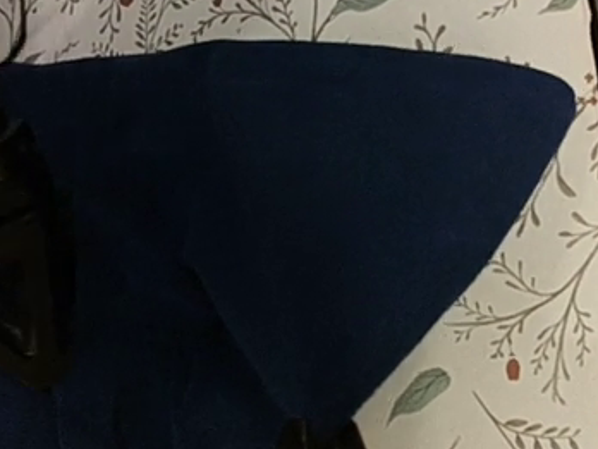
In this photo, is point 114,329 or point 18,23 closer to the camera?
point 114,329

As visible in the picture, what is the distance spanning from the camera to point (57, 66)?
0.31 metres

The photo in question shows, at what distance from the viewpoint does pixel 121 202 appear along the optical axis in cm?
27.2

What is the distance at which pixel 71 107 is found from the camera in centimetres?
29.2

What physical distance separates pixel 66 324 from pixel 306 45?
0.16 m

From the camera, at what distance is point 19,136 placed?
0.19 metres

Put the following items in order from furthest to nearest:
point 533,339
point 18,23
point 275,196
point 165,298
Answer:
point 18,23 > point 165,298 > point 275,196 > point 533,339

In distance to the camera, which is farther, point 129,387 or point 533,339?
point 129,387

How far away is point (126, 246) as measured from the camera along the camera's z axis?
266mm

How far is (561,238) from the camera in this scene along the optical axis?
0.21m

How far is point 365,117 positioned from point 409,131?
0.02 m

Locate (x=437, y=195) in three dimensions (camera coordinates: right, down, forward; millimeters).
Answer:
(52, -11, 218)

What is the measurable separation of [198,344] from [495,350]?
123mm

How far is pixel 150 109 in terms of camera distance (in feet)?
0.90

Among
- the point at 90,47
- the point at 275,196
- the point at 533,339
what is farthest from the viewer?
the point at 90,47

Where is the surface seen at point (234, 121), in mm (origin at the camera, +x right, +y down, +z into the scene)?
(-28, -44, 251)

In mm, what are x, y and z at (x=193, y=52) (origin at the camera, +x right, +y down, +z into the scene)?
(-52, -82, 271)

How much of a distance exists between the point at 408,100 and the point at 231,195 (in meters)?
0.08

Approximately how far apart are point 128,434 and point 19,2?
0.883 feet

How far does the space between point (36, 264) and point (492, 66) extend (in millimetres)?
190

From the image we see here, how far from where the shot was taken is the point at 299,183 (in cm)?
23.4

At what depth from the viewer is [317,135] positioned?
0.24 metres

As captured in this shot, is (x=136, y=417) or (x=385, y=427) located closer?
(x=385, y=427)
